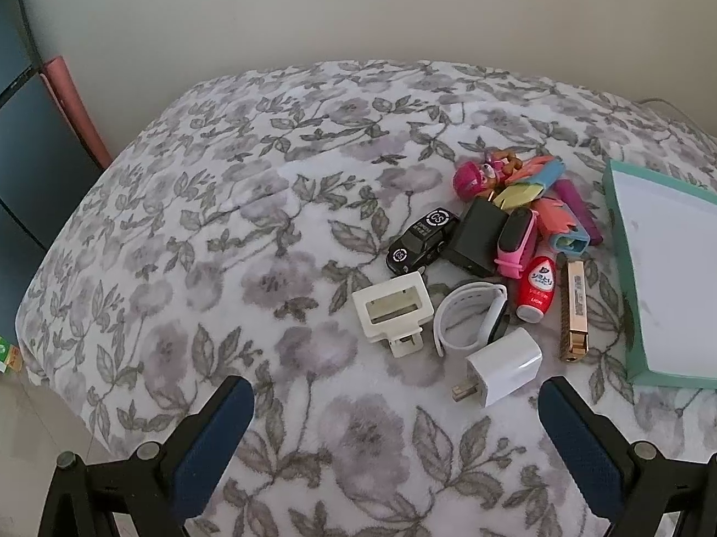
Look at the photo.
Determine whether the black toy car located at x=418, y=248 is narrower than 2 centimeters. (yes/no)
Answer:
No
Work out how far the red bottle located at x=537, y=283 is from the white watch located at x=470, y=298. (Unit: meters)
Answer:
0.053
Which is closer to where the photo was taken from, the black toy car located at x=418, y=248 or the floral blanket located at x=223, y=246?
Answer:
black toy car
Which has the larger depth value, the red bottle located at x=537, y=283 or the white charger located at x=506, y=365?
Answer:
red bottle
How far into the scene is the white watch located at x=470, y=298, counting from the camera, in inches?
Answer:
9.8
